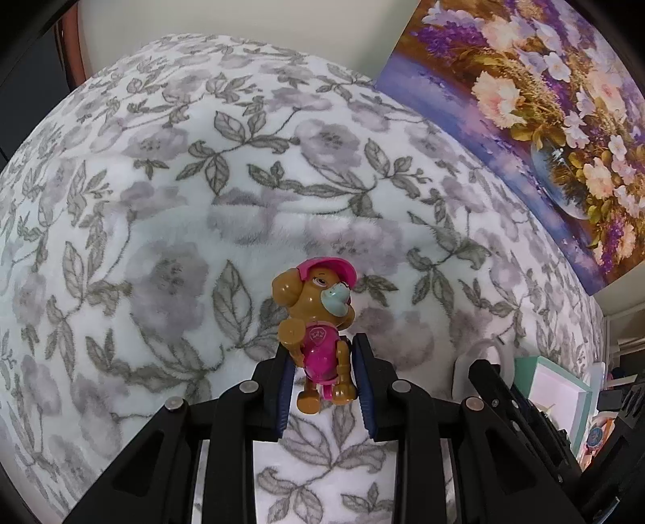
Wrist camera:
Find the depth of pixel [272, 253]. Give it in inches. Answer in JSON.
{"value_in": 6.4}

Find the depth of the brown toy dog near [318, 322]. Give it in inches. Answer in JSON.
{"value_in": 4.4}

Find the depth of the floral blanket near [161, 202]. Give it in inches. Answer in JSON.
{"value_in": 6.1}

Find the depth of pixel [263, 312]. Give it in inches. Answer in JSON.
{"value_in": 6.0}

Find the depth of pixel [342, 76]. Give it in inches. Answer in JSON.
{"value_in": 10.3}

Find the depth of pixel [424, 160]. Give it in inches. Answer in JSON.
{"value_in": 9.3}

